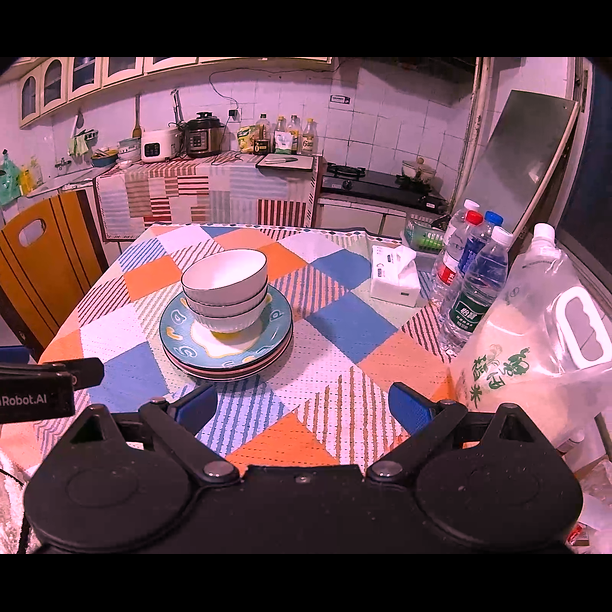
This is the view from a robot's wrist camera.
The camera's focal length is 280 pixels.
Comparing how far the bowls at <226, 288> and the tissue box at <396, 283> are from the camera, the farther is the tissue box.
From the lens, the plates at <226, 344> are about 39.9 cm away.
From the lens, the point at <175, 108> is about 130.4 cm away.
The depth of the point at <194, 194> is 133.3 cm.
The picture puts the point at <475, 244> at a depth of 37.9 cm.
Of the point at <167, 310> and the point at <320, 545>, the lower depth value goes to the point at <320, 545>.
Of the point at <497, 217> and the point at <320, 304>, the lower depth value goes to the point at <497, 217>.
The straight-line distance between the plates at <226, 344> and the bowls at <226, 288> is 10.5 cm.
